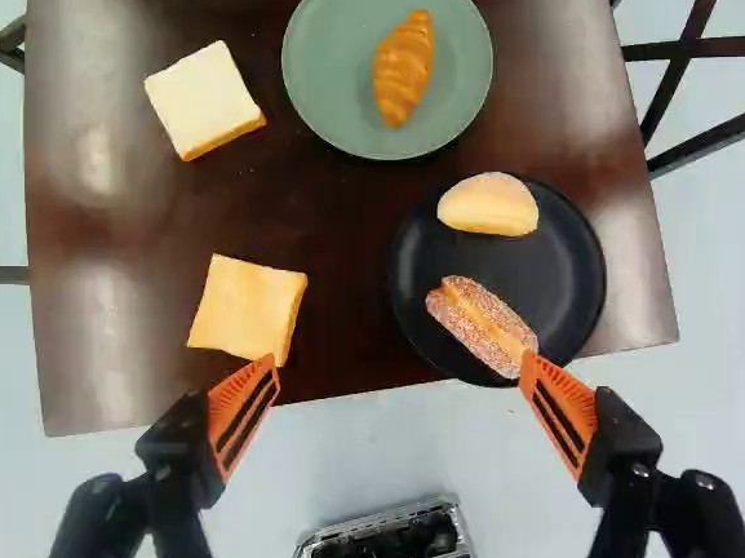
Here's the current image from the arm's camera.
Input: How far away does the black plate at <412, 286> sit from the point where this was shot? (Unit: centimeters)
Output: Close to 37.4 centimeters.
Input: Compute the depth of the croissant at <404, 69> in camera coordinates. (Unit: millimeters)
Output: I'd say 344 millimeters.
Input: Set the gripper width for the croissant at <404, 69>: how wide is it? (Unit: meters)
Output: 0.067 meters or so.
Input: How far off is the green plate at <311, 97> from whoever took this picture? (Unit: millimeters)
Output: 378 millimeters, roughly.
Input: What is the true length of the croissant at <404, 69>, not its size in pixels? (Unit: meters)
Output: I make the croissant at <404, 69> about 0.112 meters.
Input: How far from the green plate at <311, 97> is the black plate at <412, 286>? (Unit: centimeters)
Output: roughly 26.3 centimeters
